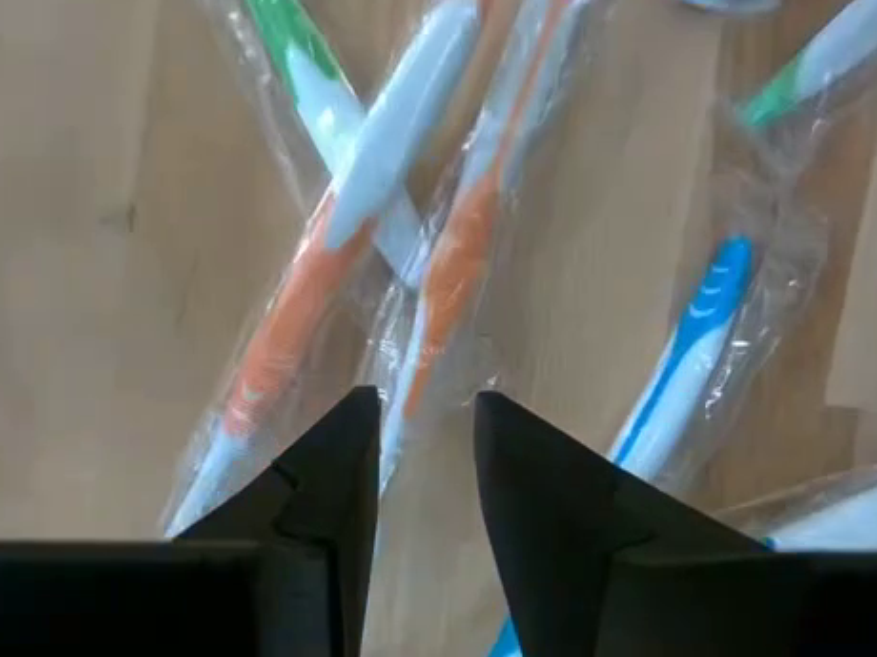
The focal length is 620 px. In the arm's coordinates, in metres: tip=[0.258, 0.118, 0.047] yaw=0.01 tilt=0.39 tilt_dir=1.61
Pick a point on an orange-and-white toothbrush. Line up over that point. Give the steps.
Orange-and-white toothbrush: at (456, 259)
Spot straight below the gripper: (418, 406)
Error right in the image ≈ 0.009 m
Error up in the image ≈ 0.036 m
Image right, in the arm's axes = (cos(yaw), sin(yaw)) = (cos(0.01), sin(0.01)) = (1.000, 0.010)
Image up, in the arm's axes = (-sin(yaw), cos(yaw)) = (-0.010, 1.000)
Move = error right × image right + error up × image up = 0.009 × (1.000, 0.010) + 0.036 × (-0.010, 1.000) = (0.009, 0.036) m
Goal = tip + move = (0.258, 0.118) + (0.009, 0.036) = (0.267, 0.154) m
Distance to move = √(0.009² + 0.036²) = 0.037 m
Lined up to begin with (within 0.02 m)? 0.037 ≥ 0.02, so no
